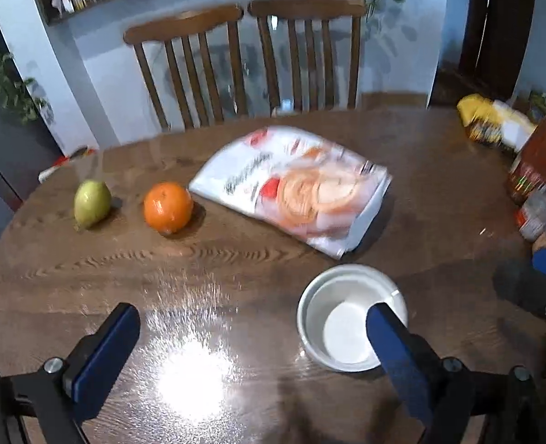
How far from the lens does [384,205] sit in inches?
13.16

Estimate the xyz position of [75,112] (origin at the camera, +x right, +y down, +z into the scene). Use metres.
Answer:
(-0.866, -0.495, 0.953)

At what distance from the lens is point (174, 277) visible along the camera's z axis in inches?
11.48

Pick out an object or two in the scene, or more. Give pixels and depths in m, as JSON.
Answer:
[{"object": "snack bag", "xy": [297, 191], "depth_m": 0.289}]

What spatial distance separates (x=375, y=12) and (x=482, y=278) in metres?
1.195

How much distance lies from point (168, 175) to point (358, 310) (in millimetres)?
319

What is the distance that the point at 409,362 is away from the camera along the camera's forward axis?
7.3 cm

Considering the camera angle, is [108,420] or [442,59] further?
[442,59]

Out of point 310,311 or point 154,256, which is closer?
point 310,311

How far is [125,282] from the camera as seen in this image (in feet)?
0.947

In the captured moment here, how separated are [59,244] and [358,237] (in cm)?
40.8

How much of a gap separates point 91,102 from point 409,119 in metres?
1.296

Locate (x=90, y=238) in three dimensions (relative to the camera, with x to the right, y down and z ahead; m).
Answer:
(-0.253, 0.021, 0.333)

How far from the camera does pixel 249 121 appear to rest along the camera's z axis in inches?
18.08

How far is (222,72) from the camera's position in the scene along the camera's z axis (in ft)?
3.474

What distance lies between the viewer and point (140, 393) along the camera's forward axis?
21.2 cm

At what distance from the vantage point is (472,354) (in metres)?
0.211

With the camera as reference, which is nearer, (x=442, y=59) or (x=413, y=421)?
(x=413, y=421)
